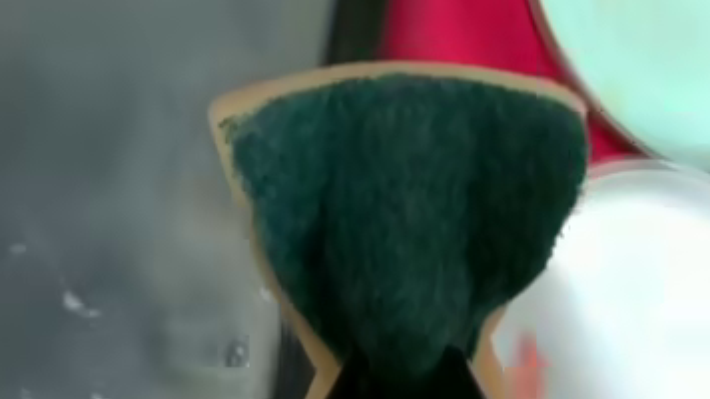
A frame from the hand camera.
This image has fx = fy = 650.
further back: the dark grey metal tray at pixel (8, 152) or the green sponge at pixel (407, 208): the dark grey metal tray
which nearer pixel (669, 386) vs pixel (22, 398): pixel (22, 398)
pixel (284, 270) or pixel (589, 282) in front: pixel (284, 270)
